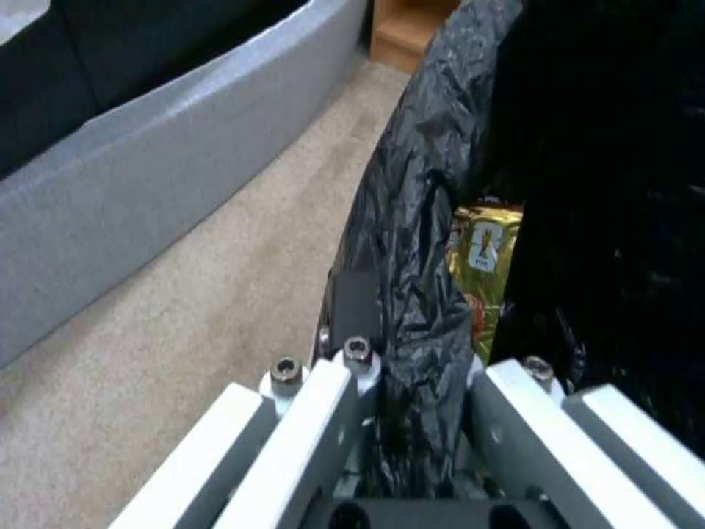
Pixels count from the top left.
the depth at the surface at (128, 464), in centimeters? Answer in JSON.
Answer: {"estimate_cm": 42.3}
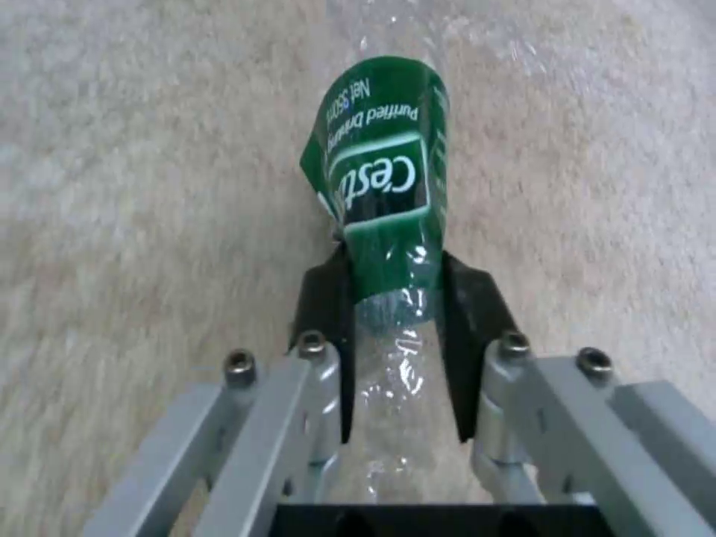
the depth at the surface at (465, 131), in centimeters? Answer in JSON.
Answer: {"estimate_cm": 20.9}
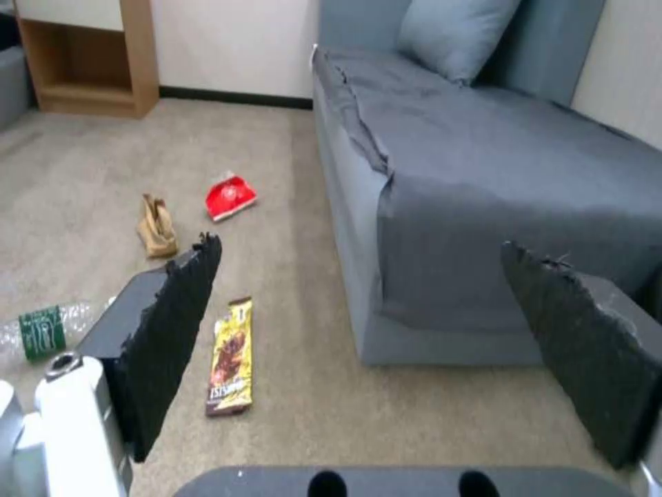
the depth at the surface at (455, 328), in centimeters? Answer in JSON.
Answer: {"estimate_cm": 57.1}
